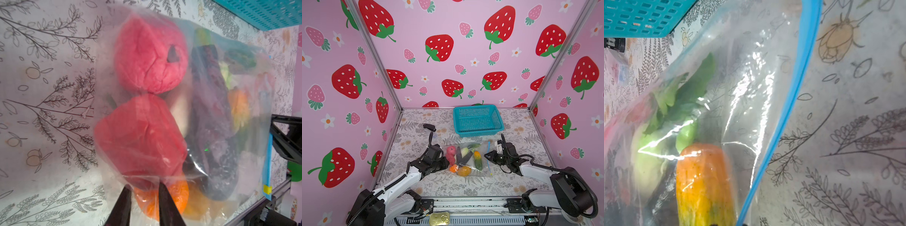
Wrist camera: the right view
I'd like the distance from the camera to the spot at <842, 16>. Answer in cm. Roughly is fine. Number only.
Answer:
11
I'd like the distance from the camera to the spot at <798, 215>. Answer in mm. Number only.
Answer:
119
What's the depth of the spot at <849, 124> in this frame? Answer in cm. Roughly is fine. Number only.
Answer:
11
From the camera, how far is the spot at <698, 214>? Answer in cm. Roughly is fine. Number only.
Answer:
11
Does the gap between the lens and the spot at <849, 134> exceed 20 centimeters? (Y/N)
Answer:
N.
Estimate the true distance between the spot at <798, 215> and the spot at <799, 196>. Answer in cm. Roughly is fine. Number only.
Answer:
1
